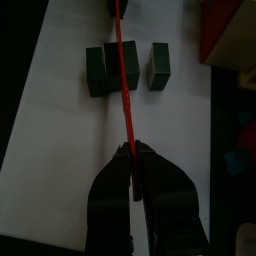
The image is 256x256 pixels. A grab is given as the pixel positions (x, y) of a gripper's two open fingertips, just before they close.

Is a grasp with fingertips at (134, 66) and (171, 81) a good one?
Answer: No

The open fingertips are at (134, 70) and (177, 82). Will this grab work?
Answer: No

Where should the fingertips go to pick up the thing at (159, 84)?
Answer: [[147, 44], [164, 105]]

